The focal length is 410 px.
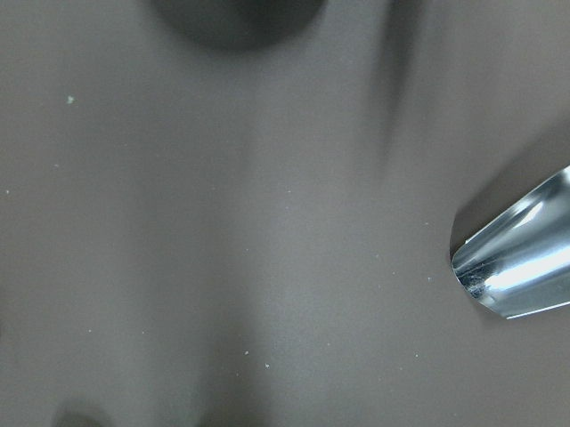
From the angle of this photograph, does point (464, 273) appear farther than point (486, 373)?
No

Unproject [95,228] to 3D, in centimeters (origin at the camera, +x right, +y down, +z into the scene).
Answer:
(-14.4, 1.2, 31.1)

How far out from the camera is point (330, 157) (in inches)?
11.97

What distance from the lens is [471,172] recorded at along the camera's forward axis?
306 millimetres

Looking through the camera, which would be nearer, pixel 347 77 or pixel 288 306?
pixel 347 77

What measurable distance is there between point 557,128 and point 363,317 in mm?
201

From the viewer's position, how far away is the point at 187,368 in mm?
328

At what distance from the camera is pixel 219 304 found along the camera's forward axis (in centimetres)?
32.0

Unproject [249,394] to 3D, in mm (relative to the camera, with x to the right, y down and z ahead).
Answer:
(-29, 147, 332)

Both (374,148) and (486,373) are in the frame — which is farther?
(486,373)

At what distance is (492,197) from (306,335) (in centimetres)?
17.7

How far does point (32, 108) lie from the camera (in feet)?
0.978

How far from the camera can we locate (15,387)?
330 mm

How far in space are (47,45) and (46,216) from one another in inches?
4.87

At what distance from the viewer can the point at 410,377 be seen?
33.0 centimetres

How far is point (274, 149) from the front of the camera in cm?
30.3

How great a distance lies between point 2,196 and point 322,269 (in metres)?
0.247

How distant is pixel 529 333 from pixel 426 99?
0.661 ft

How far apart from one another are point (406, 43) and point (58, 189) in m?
0.276

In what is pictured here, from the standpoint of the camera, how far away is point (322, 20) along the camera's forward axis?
29.0cm

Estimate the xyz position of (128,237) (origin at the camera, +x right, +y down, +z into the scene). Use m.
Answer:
(-0.119, 0.019, 0.312)
